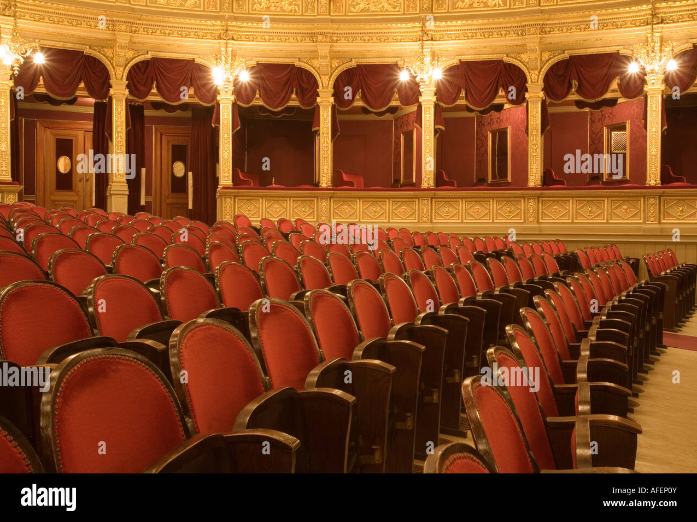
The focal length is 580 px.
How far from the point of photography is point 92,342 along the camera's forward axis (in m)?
1.60

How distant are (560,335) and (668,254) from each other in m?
5.74

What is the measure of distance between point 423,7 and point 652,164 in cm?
412

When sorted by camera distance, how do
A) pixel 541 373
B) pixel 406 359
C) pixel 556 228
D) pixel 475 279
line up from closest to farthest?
pixel 541 373 < pixel 406 359 < pixel 475 279 < pixel 556 228

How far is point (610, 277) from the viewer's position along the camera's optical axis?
434 centimetres

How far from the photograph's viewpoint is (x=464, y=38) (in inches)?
351

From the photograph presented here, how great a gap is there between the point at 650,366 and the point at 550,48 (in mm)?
6197

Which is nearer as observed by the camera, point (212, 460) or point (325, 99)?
point (212, 460)

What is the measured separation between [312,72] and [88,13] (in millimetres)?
3421

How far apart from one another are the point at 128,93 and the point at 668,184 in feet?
26.6

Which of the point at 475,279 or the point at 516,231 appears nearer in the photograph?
the point at 475,279

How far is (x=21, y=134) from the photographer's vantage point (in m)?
10.9

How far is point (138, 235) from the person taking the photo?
3926 mm

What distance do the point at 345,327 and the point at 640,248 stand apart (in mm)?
7186

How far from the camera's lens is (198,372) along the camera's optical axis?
135cm

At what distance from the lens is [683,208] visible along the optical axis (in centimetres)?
790

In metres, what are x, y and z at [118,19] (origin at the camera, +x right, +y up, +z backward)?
(-3.49, 3.66, -8.82)

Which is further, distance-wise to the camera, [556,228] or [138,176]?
[138,176]

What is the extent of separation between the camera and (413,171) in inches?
439

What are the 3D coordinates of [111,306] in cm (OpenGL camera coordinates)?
(-81, -16, -199)

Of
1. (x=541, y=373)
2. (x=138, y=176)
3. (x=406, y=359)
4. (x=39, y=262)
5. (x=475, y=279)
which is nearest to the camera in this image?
(x=541, y=373)

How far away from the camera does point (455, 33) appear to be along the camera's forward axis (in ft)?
29.2

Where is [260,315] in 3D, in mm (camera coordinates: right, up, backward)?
(-256, -159, -1691)
